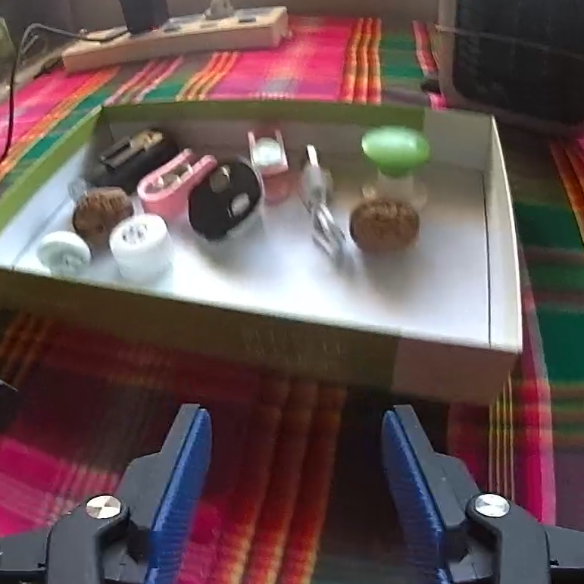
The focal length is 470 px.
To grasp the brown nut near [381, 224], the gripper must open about 29 mm.
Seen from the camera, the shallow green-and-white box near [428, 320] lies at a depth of 176 mm.
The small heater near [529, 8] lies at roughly 206 mm from the camera.
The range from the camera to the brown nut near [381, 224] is 186 mm.
